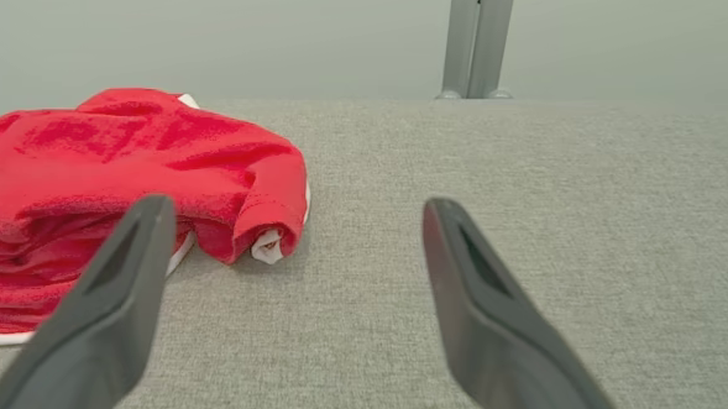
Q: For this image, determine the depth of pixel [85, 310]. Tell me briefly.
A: Pixel [85, 310] appears at a camera distance of 3.0 inches.
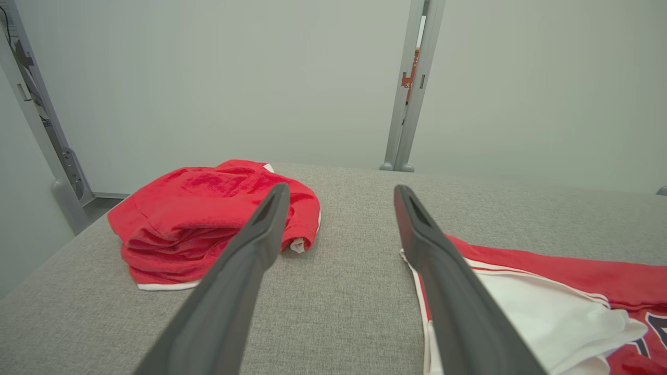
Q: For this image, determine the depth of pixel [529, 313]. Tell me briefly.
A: Pixel [529, 313] appears at a camera distance of 7.9 inches.
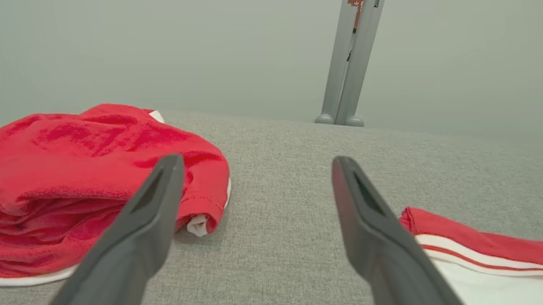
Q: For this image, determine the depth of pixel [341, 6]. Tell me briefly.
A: Pixel [341, 6] appears at a camera distance of 26.5 inches.
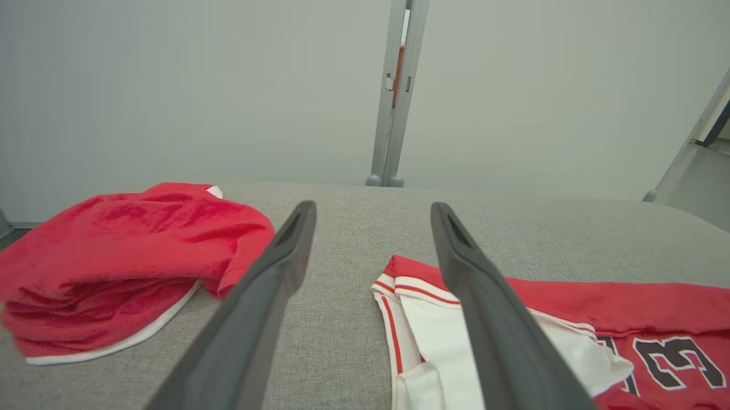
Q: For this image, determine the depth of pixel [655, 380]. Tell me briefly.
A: Pixel [655, 380] appears at a camera distance of 7.7 inches.
